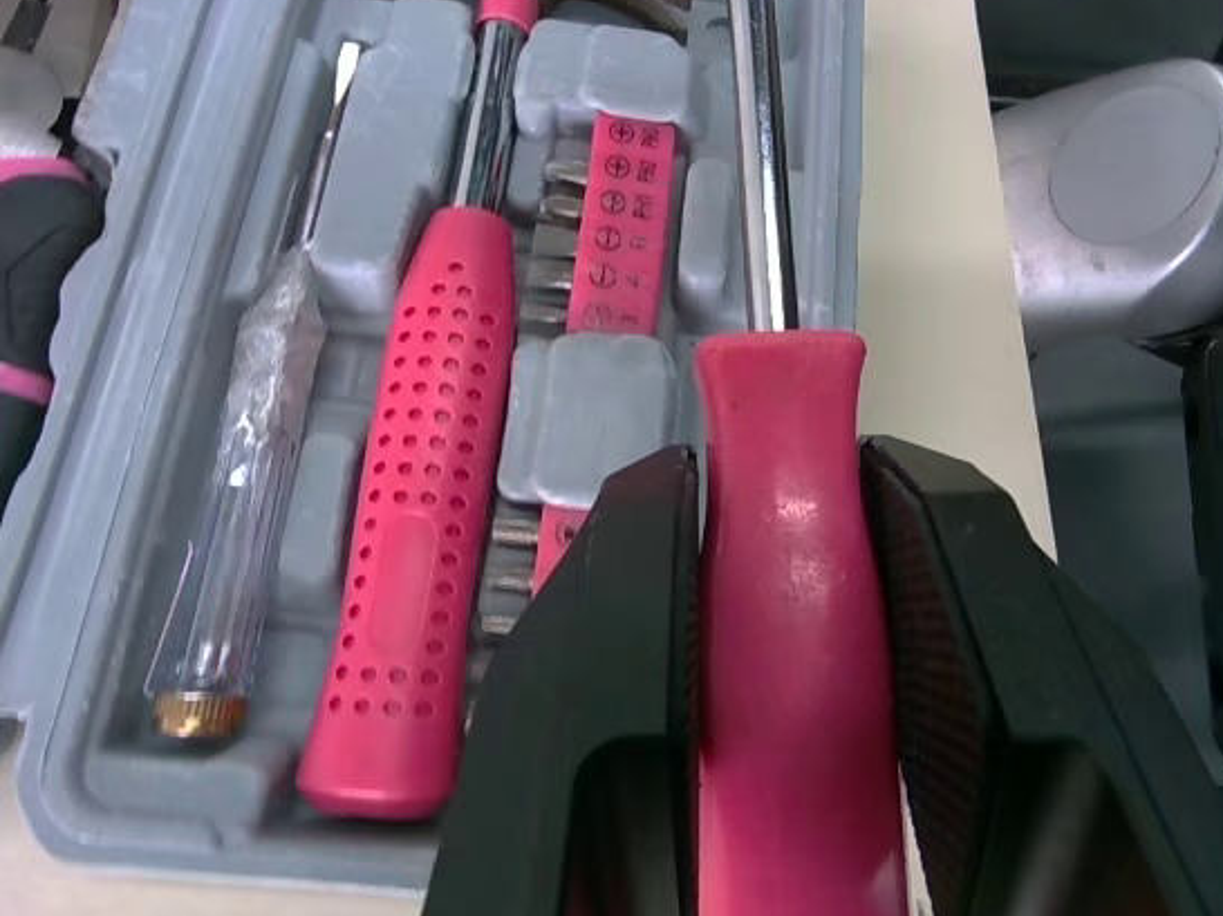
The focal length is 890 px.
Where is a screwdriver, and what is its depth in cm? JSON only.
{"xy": [202, 675], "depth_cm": 13.4}
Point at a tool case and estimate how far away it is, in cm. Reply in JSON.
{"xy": [202, 115], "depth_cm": 16.2}
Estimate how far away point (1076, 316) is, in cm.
30.0
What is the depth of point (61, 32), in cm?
16.6
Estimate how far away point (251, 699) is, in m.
0.14
